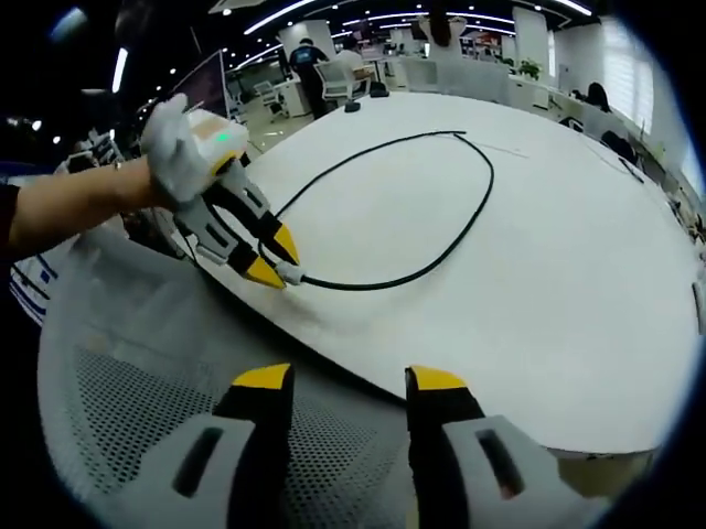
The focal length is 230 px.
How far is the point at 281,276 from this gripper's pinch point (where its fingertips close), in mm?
133

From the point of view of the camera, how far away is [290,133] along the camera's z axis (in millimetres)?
2956

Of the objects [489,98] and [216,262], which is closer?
[216,262]

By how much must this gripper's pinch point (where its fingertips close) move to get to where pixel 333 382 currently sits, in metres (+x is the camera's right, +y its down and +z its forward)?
(-0.024, 0.054, 0.089)

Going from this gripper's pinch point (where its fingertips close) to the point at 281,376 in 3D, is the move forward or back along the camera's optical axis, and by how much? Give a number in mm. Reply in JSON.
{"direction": "back", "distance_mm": 31}

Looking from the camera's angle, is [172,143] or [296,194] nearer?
[172,143]

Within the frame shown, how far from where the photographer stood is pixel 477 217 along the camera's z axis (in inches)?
11.98

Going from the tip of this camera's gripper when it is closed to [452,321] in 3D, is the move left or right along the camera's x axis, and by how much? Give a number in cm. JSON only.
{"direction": "right", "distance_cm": 10.0}

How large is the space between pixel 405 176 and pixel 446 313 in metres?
0.271

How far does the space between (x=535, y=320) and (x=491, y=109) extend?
0.874 meters

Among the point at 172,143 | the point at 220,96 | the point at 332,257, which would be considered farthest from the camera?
the point at 220,96

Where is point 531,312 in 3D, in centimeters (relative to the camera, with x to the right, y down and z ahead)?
(20.1, 5.0, 20.5)

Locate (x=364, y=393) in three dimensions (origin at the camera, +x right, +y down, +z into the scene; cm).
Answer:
(1.1, 12.3, 20.3)

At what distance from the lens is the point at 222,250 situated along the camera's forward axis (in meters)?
0.176

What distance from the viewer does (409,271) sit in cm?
27.2

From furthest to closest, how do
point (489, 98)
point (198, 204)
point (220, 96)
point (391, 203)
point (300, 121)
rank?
point (300, 121) > point (489, 98) > point (220, 96) > point (391, 203) > point (198, 204)

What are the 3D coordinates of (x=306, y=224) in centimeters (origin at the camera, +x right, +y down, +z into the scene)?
(-7.6, -7.0, 36.3)

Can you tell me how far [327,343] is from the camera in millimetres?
237

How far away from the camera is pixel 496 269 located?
0.813ft

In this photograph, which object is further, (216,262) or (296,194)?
(296,194)

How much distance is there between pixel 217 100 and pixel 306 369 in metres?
0.686

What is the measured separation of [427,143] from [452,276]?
1.227 feet

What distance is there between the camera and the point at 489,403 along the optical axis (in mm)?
164

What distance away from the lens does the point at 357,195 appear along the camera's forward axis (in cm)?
38.4

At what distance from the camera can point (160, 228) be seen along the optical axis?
3.809 feet

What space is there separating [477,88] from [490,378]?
1406 mm

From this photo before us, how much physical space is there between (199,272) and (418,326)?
361mm
